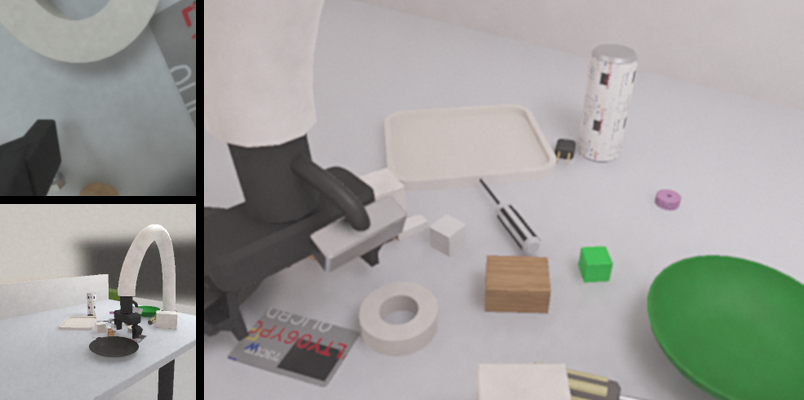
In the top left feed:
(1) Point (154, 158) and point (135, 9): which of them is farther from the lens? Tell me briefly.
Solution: Point (154, 158), it's more distant.
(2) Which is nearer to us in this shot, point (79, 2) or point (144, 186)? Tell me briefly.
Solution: Point (79, 2) is closest.
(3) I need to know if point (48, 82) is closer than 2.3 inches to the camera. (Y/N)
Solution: N
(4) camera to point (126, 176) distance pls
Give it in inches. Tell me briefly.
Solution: I'd say 4.7 inches.
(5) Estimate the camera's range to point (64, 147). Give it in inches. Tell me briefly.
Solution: I'd estimate 4.6 inches.
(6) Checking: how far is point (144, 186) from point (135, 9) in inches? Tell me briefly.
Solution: roughly 4.2 inches
